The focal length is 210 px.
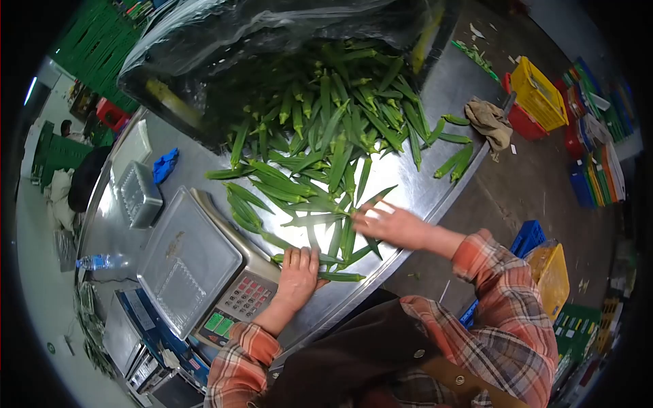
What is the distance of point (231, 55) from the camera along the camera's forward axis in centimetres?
45.9

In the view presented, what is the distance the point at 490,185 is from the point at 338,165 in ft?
4.483

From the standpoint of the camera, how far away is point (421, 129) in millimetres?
480

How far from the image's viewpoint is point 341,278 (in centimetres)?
45.4

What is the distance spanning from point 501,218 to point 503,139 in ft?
3.806

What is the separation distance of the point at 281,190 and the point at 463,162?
0.479 m

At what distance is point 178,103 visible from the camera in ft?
1.031

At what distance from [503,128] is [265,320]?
758 millimetres

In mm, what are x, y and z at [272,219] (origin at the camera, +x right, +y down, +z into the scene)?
(-141, 37, 490)

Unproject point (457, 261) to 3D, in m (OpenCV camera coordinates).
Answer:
(0.229, 0.104, 0.318)

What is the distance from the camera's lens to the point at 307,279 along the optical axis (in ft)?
1.274

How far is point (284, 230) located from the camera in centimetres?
48.1

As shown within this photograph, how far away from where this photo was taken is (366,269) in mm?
462

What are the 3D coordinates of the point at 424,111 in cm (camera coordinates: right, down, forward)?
(25.8, -25.5, 49.2)

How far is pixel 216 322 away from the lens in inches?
16.09

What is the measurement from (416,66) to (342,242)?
1.610ft

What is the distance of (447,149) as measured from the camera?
0.495 metres

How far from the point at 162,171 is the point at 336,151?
0.540m
